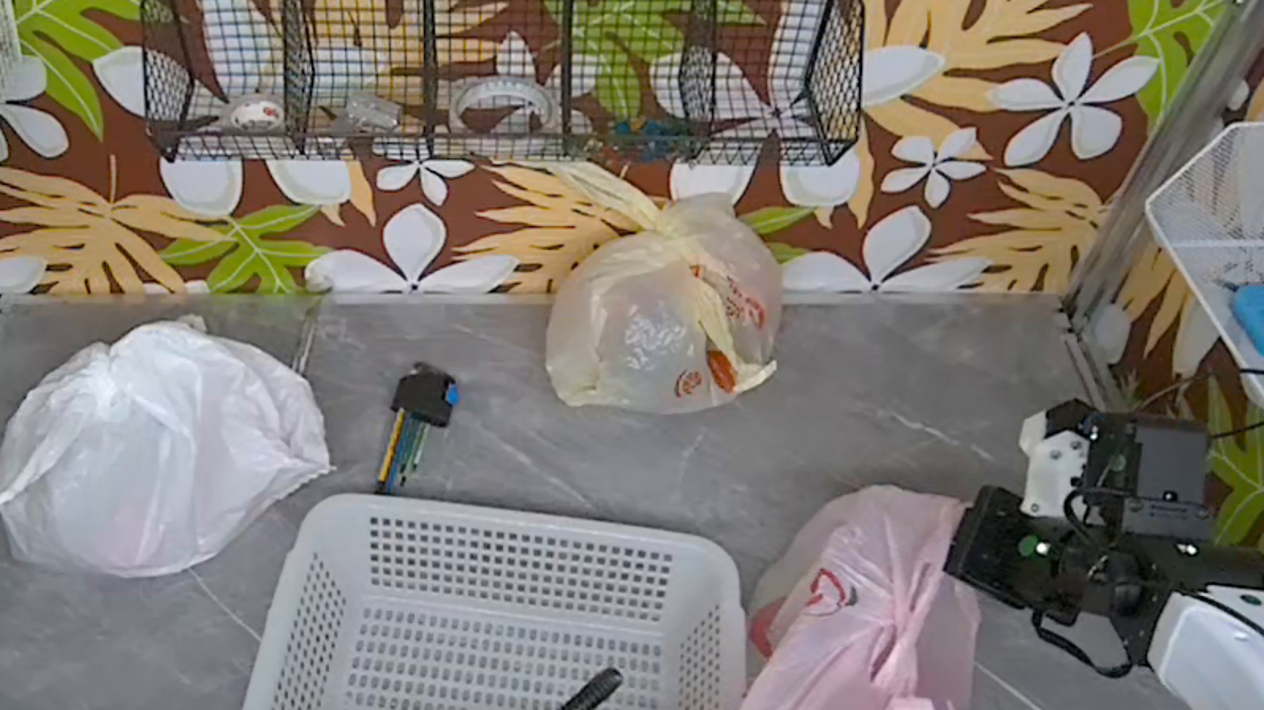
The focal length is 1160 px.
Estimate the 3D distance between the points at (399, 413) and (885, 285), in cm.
56.0
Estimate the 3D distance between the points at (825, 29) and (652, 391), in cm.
34.4
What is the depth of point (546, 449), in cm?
111.3
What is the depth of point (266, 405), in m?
0.990
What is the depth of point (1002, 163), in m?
1.136
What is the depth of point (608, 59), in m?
1.006
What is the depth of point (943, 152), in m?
1.129
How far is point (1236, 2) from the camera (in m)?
0.977
